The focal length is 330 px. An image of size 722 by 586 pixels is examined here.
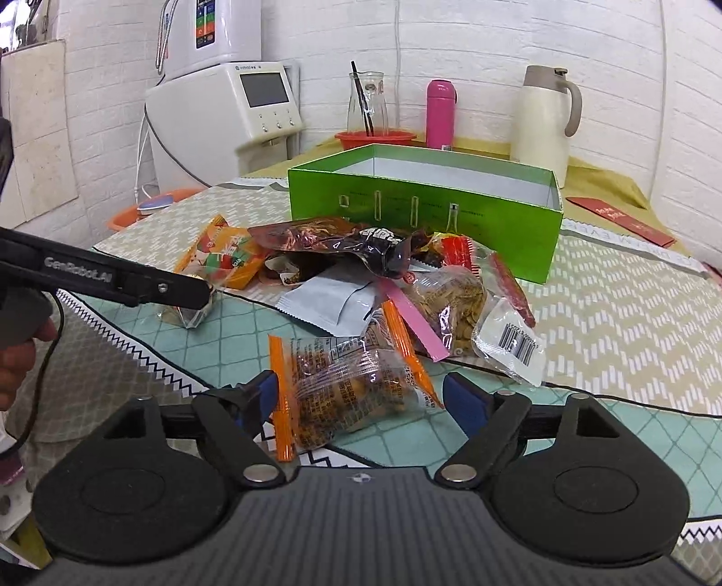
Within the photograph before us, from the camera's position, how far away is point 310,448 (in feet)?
0.451

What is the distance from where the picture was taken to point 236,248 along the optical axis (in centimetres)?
27.9

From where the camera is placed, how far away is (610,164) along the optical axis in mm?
582

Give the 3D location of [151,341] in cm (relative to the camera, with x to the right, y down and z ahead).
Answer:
(-15.4, 3.6, 20.9)

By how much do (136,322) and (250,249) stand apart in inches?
4.62

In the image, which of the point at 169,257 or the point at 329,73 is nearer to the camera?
the point at 169,257

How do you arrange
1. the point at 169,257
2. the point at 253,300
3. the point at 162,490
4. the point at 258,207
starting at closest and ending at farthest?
the point at 162,490
the point at 253,300
the point at 169,257
the point at 258,207

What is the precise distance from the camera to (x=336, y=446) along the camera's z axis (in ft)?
0.472

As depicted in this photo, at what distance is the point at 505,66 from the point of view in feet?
1.922

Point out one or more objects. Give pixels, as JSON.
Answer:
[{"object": "orange-edged clear snack packet", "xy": [348, 383]}]

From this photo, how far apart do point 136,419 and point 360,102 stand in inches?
28.91

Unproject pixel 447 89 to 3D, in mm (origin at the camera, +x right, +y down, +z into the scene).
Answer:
(184, -434, 609)

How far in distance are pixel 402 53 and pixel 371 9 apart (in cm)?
15.7

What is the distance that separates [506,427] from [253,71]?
2.931 ft

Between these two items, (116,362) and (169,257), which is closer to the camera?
(116,362)

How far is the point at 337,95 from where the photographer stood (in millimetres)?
788

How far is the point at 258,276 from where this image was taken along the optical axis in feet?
0.906

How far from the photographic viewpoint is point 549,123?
0.522m
